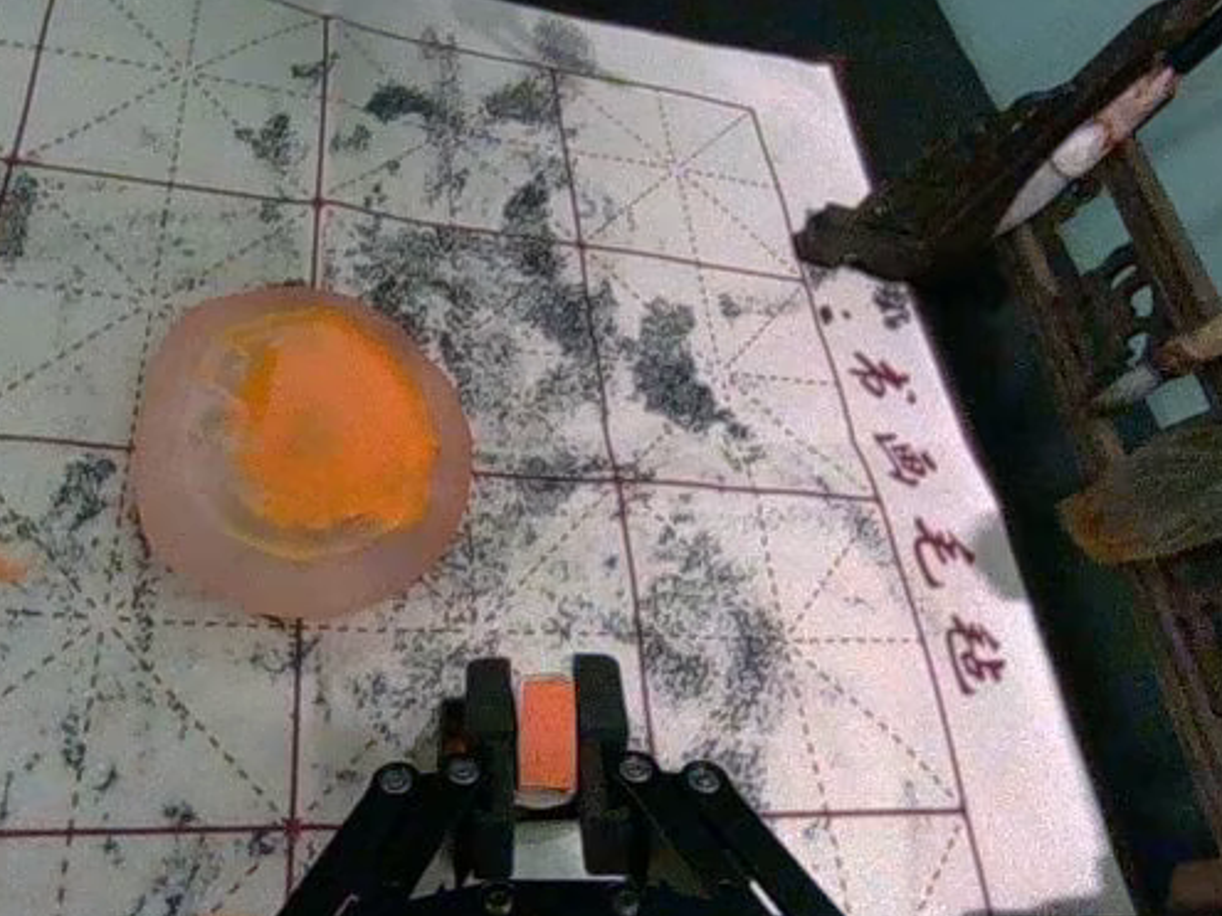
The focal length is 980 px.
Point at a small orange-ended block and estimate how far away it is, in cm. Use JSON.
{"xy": [546, 709], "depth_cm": 15.4}
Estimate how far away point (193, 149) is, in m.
0.34
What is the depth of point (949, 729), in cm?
29.8
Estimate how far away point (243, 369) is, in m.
0.28
